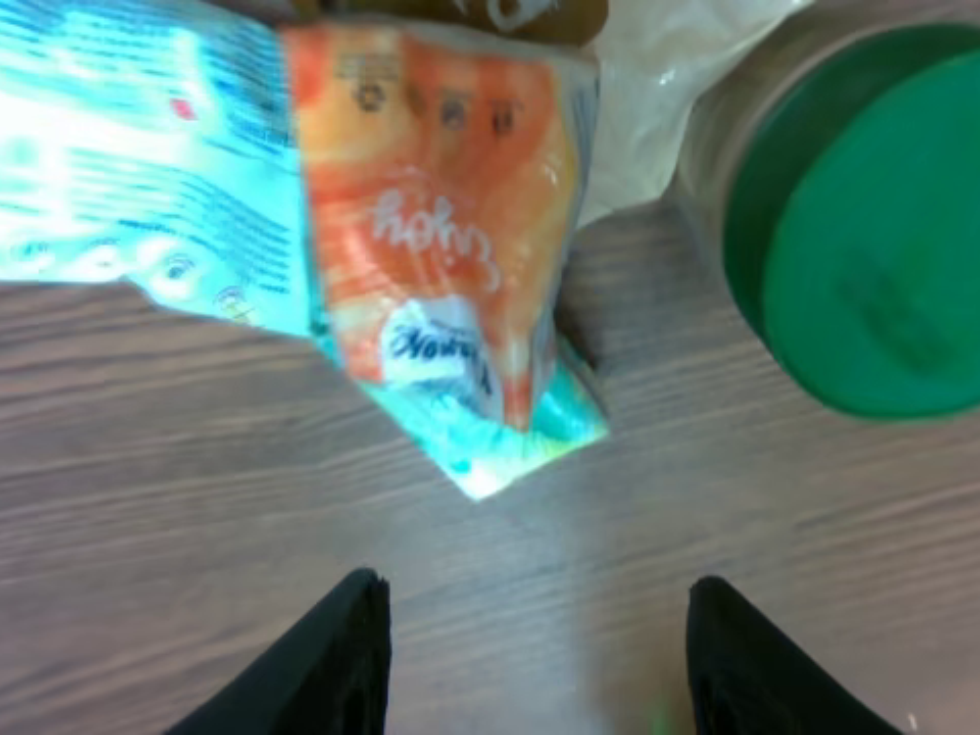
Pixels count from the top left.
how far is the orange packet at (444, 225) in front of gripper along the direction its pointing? Roughly 4.8 centimeters.
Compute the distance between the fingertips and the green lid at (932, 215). 8.4 centimeters from the fingertips.
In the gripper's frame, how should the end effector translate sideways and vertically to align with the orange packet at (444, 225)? Shift 2.0 centimeters left and 4.4 centimeters up.
